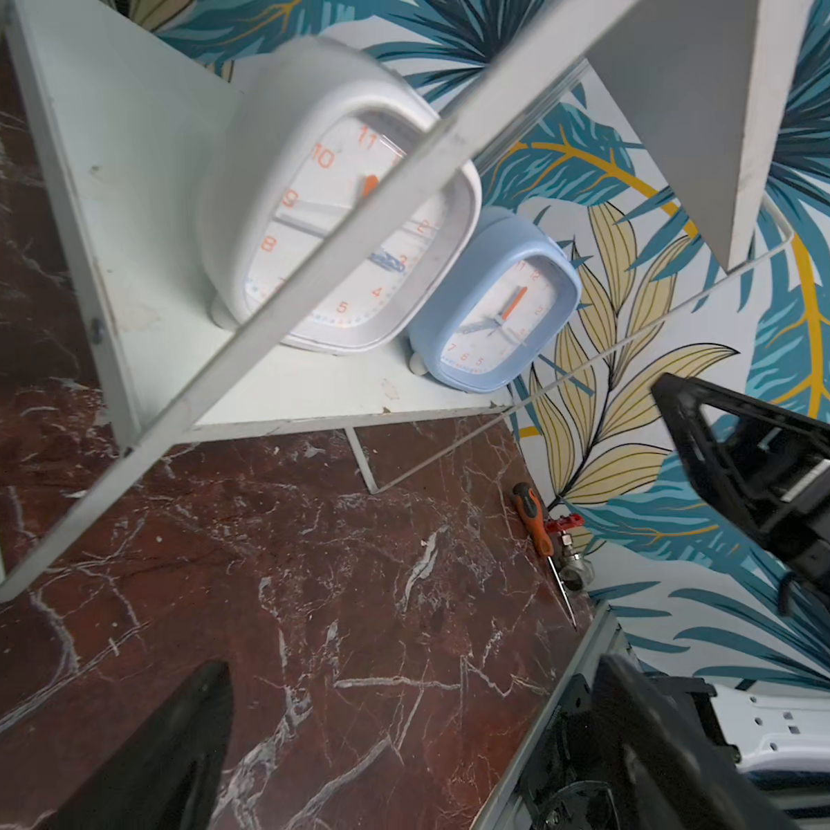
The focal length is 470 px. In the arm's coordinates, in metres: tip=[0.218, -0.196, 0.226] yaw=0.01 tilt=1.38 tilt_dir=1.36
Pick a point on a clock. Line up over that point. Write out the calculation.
Clock: pixel (503, 303)
Spot straight below the gripper: (30, 809)
Error right in the image ≈ 0.058 m
Error up in the image ≈ 0.189 m
Image right, in the arm's axes = (cos(yaw), sin(yaw)) = (cos(0.01), sin(0.01)) = (1.000, 0.010)
Image up, in the arm's axes = (-sin(yaw), cos(yaw)) = (-0.010, 1.000)
Move = error right × image right + error up × image up = 0.058 × (1.000, 0.010) + 0.189 × (-0.010, 1.000) = (0.056, 0.190) m
New position = tip + move = (0.218, -0.196) + (0.056, 0.190) = (0.274, -0.006) m
Length of the move = √(0.056² + 0.190²) = 0.198 m
Lined up before the move (within 0.02 m)? 0.198 ≥ 0.02, so no
